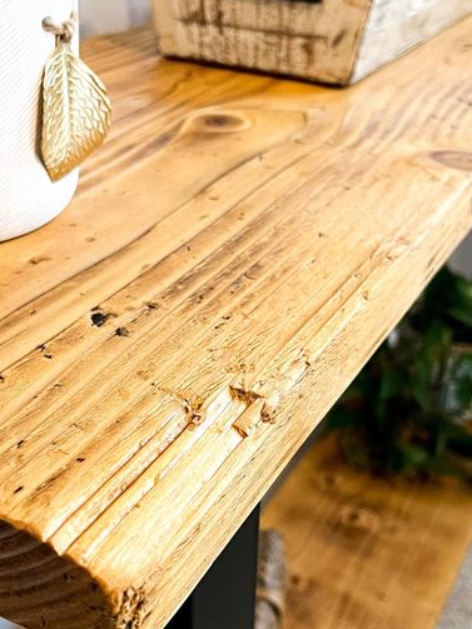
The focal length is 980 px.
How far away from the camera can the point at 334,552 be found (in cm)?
146

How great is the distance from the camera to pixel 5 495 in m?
0.28

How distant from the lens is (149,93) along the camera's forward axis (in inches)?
26.8

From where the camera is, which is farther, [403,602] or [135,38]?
[403,602]

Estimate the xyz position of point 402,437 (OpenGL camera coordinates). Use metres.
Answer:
(0.28, -0.21, -1.66)

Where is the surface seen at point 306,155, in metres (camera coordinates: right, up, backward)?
(0.04, 0.09, -0.58)

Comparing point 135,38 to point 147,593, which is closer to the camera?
point 147,593

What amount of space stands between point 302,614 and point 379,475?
0.37 m

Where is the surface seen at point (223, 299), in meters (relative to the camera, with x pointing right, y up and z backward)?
(-0.01, 0.01, -0.41)

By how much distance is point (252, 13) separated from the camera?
730mm

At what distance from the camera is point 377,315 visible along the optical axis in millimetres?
430

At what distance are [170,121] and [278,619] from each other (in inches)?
24.5

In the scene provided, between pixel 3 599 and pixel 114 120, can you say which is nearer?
pixel 3 599

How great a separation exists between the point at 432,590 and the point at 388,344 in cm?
44

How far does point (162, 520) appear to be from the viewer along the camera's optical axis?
287mm

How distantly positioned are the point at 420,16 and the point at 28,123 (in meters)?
0.46

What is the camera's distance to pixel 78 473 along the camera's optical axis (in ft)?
0.96

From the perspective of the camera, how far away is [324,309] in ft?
1.34

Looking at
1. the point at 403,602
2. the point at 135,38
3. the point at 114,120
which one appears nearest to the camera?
the point at 114,120

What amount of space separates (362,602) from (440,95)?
0.88 m

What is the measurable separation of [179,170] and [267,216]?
0.08 metres

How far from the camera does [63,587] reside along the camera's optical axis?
27 centimetres

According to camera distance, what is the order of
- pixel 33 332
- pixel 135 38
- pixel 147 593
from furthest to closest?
pixel 135 38 > pixel 33 332 > pixel 147 593
